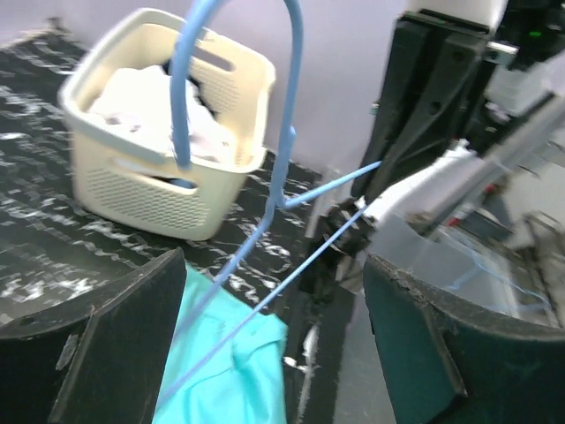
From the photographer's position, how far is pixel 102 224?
1.771ft

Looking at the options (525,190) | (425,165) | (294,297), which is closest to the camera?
(425,165)

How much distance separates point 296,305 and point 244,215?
0.649 ft

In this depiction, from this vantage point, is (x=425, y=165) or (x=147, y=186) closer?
(x=425, y=165)

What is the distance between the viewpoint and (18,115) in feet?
1.983

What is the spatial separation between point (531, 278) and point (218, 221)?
2694 millimetres

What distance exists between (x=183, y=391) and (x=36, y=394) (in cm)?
40.6

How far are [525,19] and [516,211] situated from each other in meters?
2.960

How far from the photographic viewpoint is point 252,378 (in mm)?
453

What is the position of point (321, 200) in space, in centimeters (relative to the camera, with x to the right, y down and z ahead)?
(10.5, -3.3, 79.9)

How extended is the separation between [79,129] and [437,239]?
84.0 centimetres

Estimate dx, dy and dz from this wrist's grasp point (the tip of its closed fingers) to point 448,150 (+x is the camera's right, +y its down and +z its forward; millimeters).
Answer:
(138, -69, 123)

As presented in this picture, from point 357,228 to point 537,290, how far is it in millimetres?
2500

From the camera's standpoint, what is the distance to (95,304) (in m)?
0.087

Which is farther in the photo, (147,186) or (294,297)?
(294,297)

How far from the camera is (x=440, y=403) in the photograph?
77 millimetres

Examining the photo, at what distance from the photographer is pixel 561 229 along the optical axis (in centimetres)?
233.3

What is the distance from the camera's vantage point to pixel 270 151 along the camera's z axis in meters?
0.863

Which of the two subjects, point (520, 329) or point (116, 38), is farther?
point (116, 38)

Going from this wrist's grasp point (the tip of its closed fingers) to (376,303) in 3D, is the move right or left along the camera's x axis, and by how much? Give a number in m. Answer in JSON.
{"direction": "right", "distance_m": 0.038}

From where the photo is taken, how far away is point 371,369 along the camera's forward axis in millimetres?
578

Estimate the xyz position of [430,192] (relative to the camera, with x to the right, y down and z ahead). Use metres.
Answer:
(0.382, -0.055, 0.854)

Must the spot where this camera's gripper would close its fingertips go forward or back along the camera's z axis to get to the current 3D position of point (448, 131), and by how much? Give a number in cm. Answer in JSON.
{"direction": "forward", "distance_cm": 10.7}

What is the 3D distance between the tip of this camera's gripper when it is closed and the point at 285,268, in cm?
49.3

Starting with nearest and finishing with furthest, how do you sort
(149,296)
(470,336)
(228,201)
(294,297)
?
(470,336), (149,296), (228,201), (294,297)

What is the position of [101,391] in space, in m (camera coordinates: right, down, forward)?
(-0.041, 0.042, 0.080)

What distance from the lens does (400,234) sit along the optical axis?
850mm
